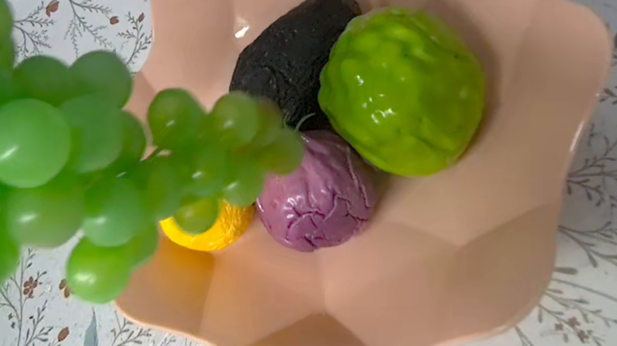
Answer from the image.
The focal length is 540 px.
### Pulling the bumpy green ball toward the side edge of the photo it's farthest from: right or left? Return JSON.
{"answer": "left"}

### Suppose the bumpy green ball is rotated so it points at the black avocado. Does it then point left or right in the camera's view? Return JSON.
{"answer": "left"}

